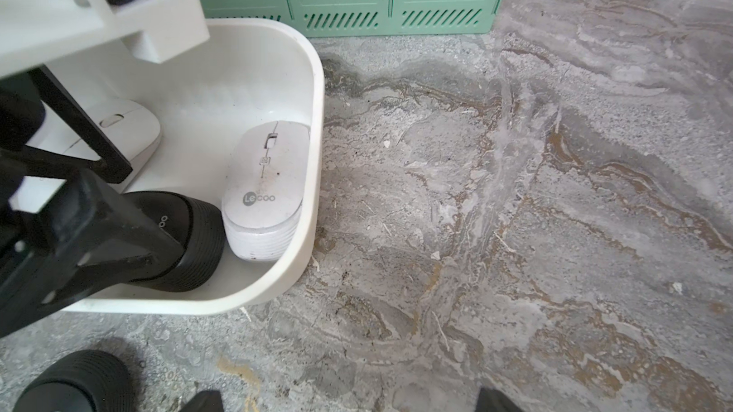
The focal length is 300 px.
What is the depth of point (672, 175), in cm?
20.6
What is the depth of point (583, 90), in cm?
23.1
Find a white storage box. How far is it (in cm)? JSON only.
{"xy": [247, 80], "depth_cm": 22.4}
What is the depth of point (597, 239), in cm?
19.8
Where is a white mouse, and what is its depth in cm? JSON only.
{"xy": [262, 201], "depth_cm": 18.7}
